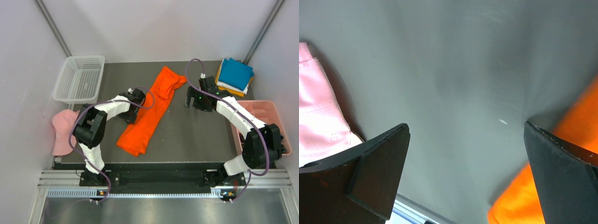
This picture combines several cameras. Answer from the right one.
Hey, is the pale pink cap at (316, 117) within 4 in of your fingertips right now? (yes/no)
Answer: No
